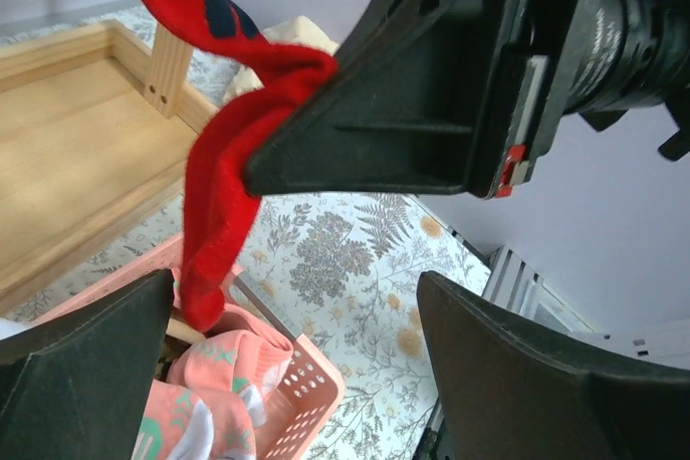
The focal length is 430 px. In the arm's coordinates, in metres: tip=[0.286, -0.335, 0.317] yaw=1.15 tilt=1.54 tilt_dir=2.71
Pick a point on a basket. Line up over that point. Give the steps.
Basket: pixel (304, 400)
Spot straight below the gripper: (164, 429)
Error right in the picture ~ 0.131 m
Error up in the picture ~ 0.045 m
Picture right, in the arm's axes = (cos(yaw), sin(yaw)) = (cos(1.15), sin(1.15)) = (0.408, 0.913)
Picture up, in the arm's axes = (-sin(yaw), cos(yaw)) = (-0.913, 0.408)
Move = error right * picture right + error up * picture up = 0.131 * (0.408, 0.913) + 0.045 * (-0.913, 0.408) = (0.012, 0.138) m
Target = tip + move = (0.286, -0.335) + (0.012, 0.138) = (0.298, -0.197) m
Distance to move = sqrt(0.012**2 + 0.138**2) = 0.139 m
Lined up before moving (within 0.02 m)? 0.139 >= 0.02, so no
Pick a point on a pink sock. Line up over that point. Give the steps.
Pink sock: pixel (236, 364)
Spot straight below the gripper: (164, 429)
Error right in the picture ~ 0.047 m
Error up in the picture ~ 0.054 m
Picture right, in the arm's axes = (cos(yaw), sin(yaw)) = (cos(1.15), sin(1.15)) = (0.408, 0.913)
Picture up, in the arm's axes = (-sin(yaw), cos(yaw)) = (-0.913, 0.408)
Move = error right * picture right + error up * picture up = 0.047 * (0.408, 0.913) + 0.054 * (-0.913, 0.408) = (-0.030, 0.065) m
Target = tip + move = (0.286, -0.335) + (-0.030, 0.065) = (0.256, -0.270) m
Distance to move = sqrt((-0.030)**2 + 0.065**2) = 0.072 m
Lined up before moving (within 0.02 m)? 0.072 >= 0.02, so no
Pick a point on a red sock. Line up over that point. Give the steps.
Red sock: pixel (186, 2)
Spot straight below the gripper: (164, 429)
Error right in the picture ~ -0.060 m (as if seen from straight overhead; perspective puts the point's pixel right of the landing spot)
Error up in the picture ~ 0.078 m
Picture right, in the arm's axes = (cos(yaw), sin(yaw)) = (cos(1.15), sin(1.15)) = (0.408, 0.913)
Picture up, in the arm's axes = (-sin(yaw), cos(yaw)) = (-0.913, 0.408)
Move = error right * picture right + error up * picture up = -0.060 * (0.408, 0.913) + 0.078 * (-0.913, 0.408) = (-0.096, -0.023) m
Target = tip + move = (0.286, -0.335) + (-0.096, -0.023) = (0.190, -0.358) m
Distance to move = sqrt((-0.096)**2 + (-0.023)**2) = 0.099 m
Lined up before moving (within 0.02 m)? 0.099 >= 0.02, so no
